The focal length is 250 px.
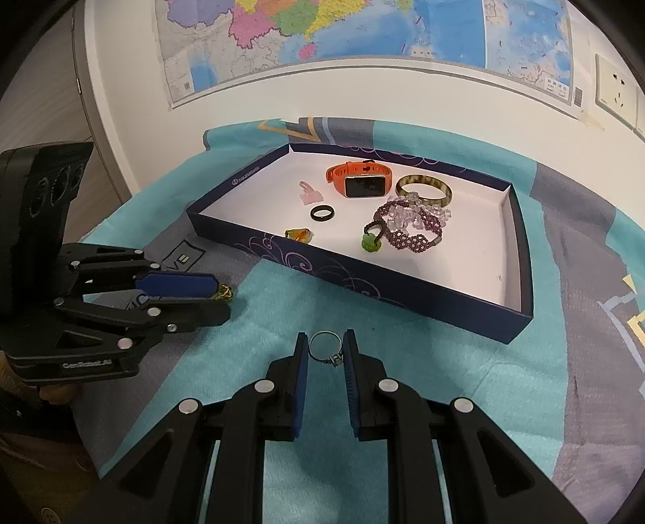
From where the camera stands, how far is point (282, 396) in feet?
0.253

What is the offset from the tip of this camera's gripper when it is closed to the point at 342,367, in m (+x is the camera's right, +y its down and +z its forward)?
(0.010, 0.013, 0.004)

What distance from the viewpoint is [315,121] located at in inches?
14.29

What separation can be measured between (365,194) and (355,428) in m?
0.219

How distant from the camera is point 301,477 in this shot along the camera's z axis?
93 millimetres

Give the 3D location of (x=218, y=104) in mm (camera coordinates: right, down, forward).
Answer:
(-249, -414, 437)

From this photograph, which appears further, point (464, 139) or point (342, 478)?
point (464, 139)

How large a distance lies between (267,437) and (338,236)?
0.168 meters

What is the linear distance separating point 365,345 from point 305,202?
0.164 m

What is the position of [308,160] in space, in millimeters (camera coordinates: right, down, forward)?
(-21, -164, 313)

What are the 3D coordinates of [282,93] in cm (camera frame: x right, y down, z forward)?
(-7.8, -34.7, 36.3)

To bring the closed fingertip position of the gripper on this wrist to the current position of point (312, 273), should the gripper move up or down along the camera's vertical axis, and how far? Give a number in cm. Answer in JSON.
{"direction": "up", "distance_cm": 4.1}

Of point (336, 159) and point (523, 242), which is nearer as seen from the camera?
point (523, 242)

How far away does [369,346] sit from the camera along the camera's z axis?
0.140m

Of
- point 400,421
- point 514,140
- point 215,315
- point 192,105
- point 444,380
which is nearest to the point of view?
point 400,421

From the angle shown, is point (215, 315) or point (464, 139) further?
point (464, 139)

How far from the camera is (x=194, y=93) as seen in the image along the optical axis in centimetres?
43.7

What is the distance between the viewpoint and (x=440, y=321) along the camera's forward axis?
143 mm

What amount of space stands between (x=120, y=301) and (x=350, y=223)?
0.239 m

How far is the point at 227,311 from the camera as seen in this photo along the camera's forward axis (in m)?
0.142

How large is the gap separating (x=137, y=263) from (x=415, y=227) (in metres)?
0.215

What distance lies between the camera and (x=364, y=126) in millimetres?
328

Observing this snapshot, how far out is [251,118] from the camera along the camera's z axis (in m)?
0.434

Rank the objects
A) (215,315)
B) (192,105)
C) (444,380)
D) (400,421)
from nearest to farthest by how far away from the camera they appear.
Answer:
(400,421) < (444,380) < (215,315) < (192,105)

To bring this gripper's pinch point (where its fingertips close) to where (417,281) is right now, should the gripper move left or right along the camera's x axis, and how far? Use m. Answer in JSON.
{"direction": "right", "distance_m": 0.050}

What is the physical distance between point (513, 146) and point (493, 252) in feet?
0.703

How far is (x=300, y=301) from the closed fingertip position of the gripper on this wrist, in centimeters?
4.7
